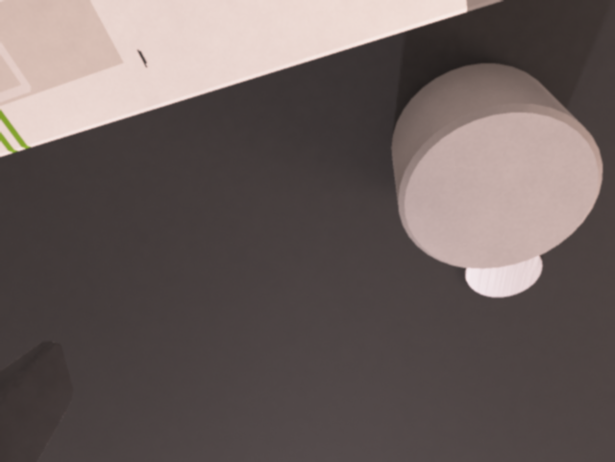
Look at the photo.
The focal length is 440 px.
From the lens, the coin at (504, 278) is about 14 cm away.
The distance between the lens and the cylinder at (491, 167) is 9 cm.
The camera sees the surface at (454, 118) at a depth of 8 cm.
Measured from the camera, the surface at (310, 303) is 16 cm away.
The distance separating the cylinder at (491, 167) and the coin at (504, 278) is roughly 6 cm.
The distance from the camera to the surface at (51, 310) comes out to 17 cm.
The scene depth at the surface at (193, 449) is 23 cm.
The distance from the camera to the surface at (414, 114) comes out to 10 cm.
